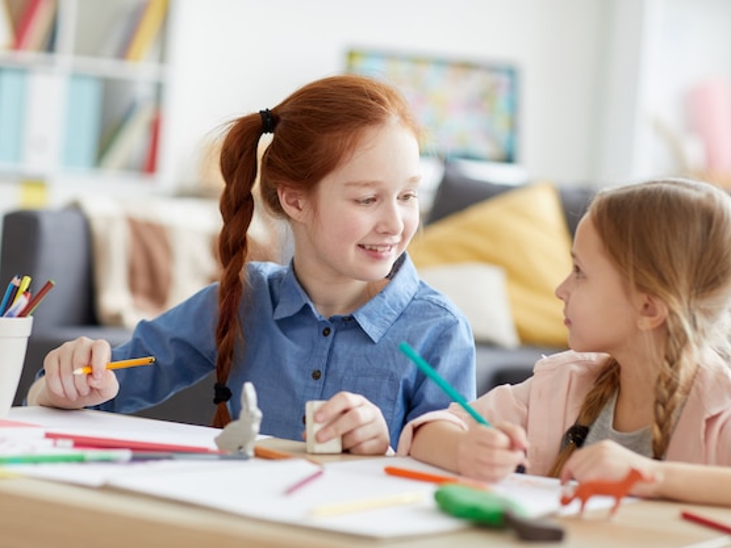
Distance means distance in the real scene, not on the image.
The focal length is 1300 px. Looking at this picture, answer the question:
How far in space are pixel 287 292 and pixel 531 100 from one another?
3.53 metres

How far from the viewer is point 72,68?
4247mm

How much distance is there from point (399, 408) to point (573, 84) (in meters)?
3.73

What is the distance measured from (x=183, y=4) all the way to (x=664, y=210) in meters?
3.29

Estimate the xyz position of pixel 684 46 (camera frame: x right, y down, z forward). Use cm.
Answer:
(125, -89, 509)

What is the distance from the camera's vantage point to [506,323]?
3.17 m

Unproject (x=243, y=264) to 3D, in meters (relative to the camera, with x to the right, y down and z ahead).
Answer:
(-0.15, -0.01, 1.61)

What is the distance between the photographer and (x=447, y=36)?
4890 millimetres

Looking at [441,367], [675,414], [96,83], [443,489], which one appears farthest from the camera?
[96,83]

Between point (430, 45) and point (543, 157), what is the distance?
62 cm

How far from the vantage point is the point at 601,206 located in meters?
1.21

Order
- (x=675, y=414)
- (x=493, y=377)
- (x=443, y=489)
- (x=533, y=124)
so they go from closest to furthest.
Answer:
1. (x=443, y=489)
2. (x=675, y=414)
3. (x=493, y=377)
4. (x=533, y=124)

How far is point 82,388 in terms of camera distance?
1315 millimetres

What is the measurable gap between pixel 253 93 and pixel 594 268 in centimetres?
342

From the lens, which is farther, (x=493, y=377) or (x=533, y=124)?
(x=533, y=124)

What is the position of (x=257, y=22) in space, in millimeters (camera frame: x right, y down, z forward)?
(-378, -875, 4528)

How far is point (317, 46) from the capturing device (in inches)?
182

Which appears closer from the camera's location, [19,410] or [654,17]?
[19,410]

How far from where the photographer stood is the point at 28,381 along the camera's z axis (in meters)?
2.83

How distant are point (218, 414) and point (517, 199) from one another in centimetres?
198

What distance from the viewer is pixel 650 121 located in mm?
4952

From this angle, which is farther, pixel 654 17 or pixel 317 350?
pixel 654 17

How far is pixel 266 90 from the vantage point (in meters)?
4.52
